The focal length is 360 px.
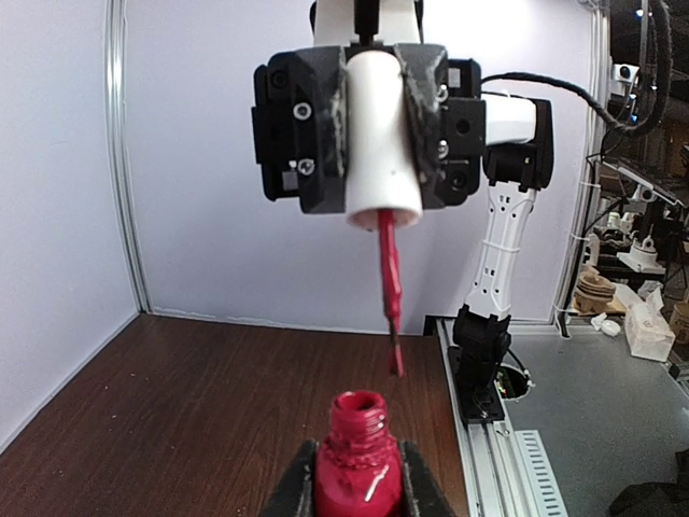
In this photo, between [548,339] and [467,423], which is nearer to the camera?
[467,423]

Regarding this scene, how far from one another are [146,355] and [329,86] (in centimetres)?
72.3

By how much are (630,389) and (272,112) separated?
0.739 m

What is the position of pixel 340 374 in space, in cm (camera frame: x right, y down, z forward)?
(-2.2, 18.5, 62.3)

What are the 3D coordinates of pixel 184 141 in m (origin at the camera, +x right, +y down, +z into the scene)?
(-0.362, -0.274, 0.689)

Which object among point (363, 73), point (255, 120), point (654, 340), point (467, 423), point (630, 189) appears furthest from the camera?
point (630, 189)

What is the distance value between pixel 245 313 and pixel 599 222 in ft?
2.689

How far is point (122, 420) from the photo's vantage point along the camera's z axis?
471 mm

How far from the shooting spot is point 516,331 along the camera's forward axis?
0.738 metres

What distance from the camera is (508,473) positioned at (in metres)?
0.405

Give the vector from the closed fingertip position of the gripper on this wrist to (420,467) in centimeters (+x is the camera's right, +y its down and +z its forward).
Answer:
(1.4, -0.8, -1.9)

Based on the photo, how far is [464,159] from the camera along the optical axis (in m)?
0.150

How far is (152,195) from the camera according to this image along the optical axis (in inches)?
29.10

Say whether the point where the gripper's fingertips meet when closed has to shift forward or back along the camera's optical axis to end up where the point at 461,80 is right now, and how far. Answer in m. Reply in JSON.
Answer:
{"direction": "forward", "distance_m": 0.054}

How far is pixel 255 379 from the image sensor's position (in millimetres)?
600

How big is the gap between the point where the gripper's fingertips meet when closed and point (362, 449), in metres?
0.028

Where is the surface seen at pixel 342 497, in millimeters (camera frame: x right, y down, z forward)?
(-2, 47, 66)

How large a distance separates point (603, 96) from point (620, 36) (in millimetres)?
146

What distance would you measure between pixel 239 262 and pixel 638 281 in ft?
4.345

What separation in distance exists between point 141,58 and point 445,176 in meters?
0.824

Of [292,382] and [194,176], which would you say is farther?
[194,176]

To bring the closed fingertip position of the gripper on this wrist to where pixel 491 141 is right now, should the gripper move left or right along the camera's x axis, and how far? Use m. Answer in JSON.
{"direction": "right", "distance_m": 0.146}

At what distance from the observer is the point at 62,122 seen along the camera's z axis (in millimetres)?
521

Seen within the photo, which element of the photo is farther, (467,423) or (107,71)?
(107,71)

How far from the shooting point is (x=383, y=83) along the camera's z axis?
0.259 ft

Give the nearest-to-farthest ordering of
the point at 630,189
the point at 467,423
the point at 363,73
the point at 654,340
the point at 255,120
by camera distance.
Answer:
the point at 363,73 → the point at 255,120 → the point at 467,423 → the point at 654,340 → the point at 630,189

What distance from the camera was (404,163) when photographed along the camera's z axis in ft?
0.244
